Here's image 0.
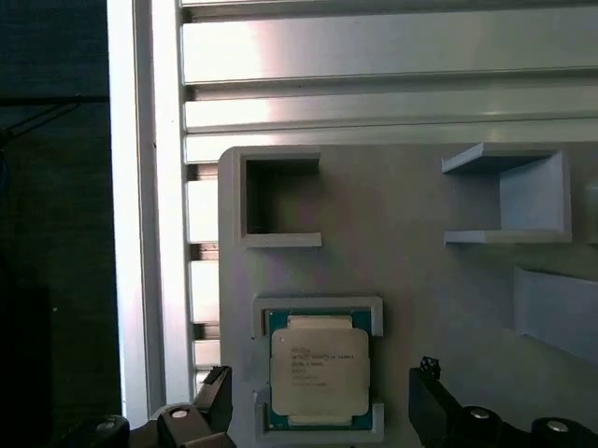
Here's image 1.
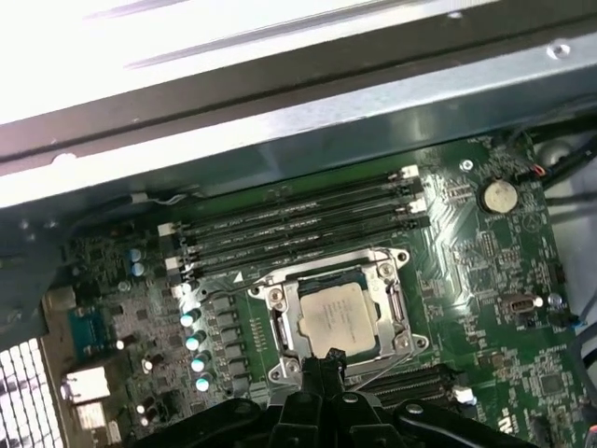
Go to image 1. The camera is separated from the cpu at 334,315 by 0.226 m.
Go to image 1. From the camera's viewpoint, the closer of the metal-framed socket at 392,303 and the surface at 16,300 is the surface at 16,300.
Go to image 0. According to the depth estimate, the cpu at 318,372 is 0.161 m from the camera.
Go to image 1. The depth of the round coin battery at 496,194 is 0.226 m.
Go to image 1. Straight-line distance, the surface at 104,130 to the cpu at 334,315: 0.175 m.
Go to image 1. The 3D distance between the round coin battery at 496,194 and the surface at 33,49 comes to 0.322 m.
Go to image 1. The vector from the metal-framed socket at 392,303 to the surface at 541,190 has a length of 0.119 m.
